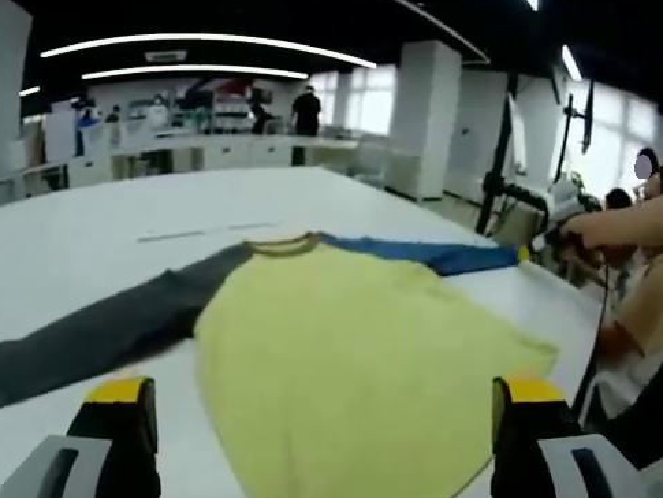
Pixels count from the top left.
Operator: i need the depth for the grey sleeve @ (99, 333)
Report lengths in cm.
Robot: I'd say 22.1 centimeters.
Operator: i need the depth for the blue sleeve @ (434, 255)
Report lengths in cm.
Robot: I'd say 48.5 centimeters.
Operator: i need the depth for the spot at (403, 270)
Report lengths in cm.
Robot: I'd say 42.2 centimeters.
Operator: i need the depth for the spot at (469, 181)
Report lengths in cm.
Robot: I'd say 455.8 centimeters.
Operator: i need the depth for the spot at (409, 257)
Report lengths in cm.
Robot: I'd say 46.8 centimeters.
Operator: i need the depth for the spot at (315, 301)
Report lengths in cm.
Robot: I'd say 33.5 centimeters.
